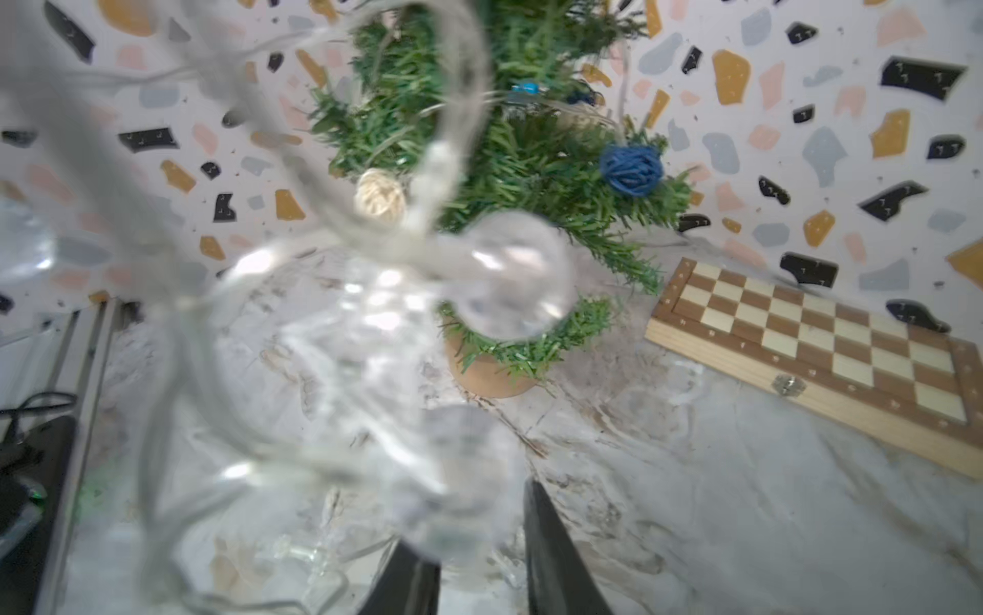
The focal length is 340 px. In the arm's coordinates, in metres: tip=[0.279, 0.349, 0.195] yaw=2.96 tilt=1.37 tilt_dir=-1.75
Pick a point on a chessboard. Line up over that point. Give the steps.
Chessboard: at (882, 374)
Going straight down, the gripper lands: below the image
Error right in the image ≈ 0.325 m
Error up in the image ≈ 0.150 m
Image right, in the arm's axes = (cos(yaw), sin(yaw)) = (cos(2.96), sin(2.96)) = (-0.984, 0.181)
Image up, in the arm's axes = (-sin(yaw), cos(yaw)) = (-0.181, -0.984)
Move = error right × image right + error up × image up = 0.325 × (-0.984, 0.181) + 0.150 × (-0.181, -0.984) = (-0.347, -0.089) m
Target = tip + move = (0.279, 0.349) + (-0.347, -0.089) = (-0.068, 0.260) m
Distance to move = √((-0.347)² + (-0.089)²) = 0.358 m
Already lined up (within 0.02 m)? 0.358 ≥ 0.02, so no
